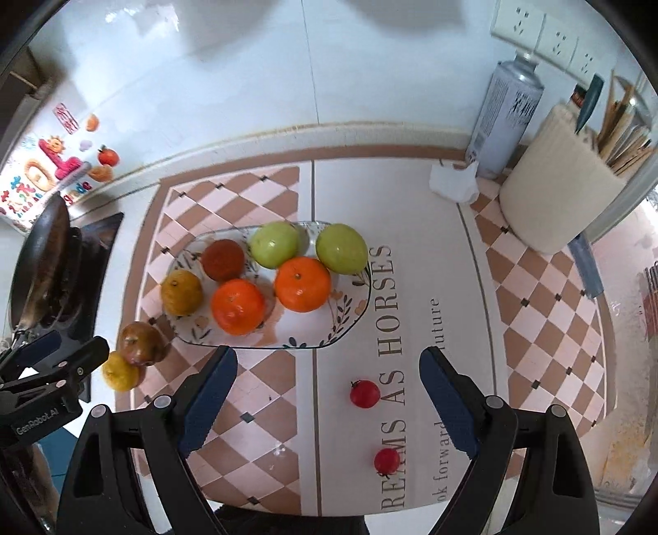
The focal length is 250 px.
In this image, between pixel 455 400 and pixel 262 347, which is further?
pixel 262 347

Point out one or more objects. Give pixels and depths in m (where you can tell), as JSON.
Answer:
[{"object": "cream roll", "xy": [559, 193]}, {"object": "white tiled wall", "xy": [246, 74], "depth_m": 0.272}, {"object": "crumpled tissue", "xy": [452, 183], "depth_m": 0.357}, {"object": "spray can", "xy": [508, 115], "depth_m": 0.245}]

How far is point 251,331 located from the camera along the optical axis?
0.280 meters

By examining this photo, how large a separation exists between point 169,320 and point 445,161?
0.513 metres

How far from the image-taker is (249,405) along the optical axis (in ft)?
0.896

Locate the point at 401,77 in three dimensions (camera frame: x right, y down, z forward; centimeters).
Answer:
(11.4, -31.0, 28.6)

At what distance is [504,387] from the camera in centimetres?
25.2

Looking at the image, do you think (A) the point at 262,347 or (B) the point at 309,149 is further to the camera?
(B) the point at 309,149

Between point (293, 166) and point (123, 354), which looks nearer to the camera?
point (123, 354)

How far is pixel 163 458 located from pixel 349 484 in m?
0.277

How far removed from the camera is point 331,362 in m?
0.287

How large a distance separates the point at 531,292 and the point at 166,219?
0.628 m

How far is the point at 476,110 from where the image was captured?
322 mm

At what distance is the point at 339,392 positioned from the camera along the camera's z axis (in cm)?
27.4

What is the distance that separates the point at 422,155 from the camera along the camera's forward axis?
0.399 meters

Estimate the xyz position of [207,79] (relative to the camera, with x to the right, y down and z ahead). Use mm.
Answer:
(-183, -305, 264)

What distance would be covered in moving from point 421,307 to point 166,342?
1.167 ft

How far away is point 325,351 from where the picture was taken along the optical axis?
0.292 m
